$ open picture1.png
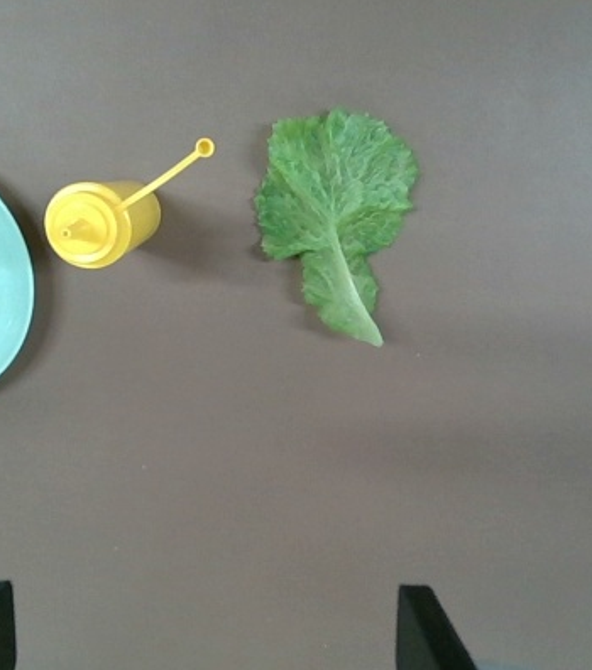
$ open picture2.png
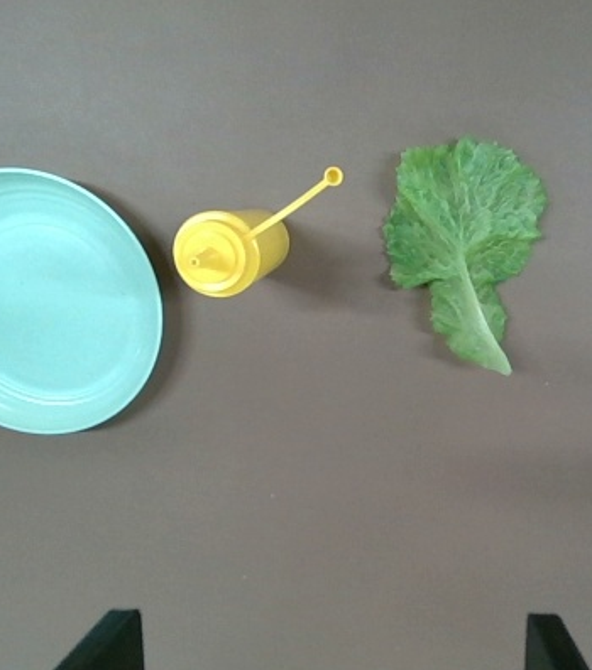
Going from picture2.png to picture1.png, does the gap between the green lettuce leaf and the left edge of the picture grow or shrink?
shrink

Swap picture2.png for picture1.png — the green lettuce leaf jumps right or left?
left

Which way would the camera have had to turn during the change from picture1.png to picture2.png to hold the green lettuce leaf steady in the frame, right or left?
right

